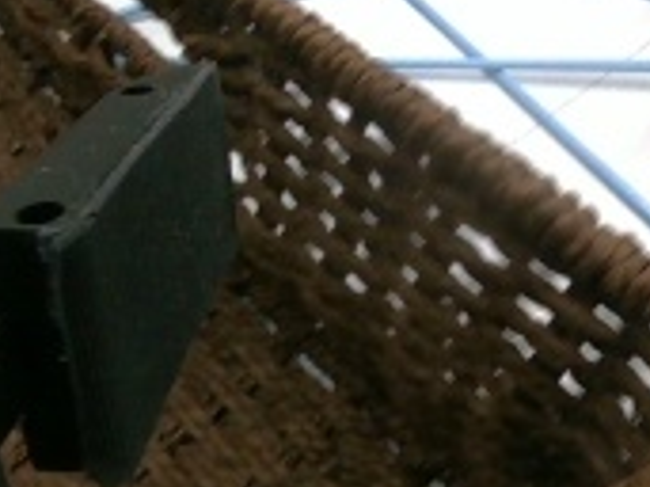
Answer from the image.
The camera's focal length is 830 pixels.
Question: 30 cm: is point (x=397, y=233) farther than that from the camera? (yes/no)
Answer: No.

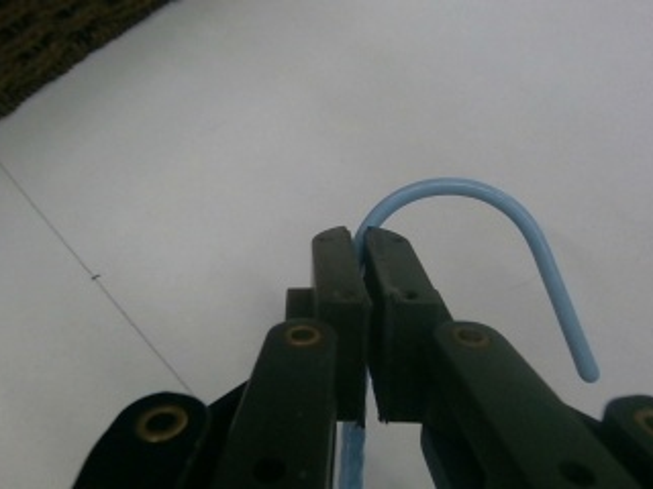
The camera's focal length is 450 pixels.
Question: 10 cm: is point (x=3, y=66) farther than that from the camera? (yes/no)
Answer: Yes.

